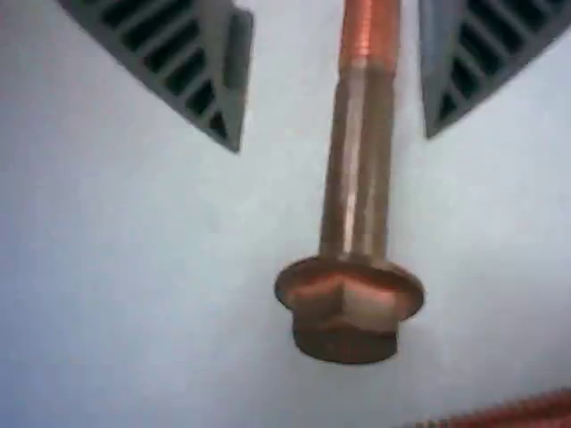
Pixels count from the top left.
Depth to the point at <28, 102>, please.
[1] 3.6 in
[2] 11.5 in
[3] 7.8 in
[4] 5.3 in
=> 4
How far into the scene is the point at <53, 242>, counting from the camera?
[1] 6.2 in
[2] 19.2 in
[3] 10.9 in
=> 1
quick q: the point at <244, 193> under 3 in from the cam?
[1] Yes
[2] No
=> 2
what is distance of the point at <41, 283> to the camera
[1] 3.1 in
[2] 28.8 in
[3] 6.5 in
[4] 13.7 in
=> 3
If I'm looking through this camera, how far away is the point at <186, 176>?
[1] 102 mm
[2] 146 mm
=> 2
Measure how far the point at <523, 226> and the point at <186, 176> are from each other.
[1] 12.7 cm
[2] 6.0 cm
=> 1
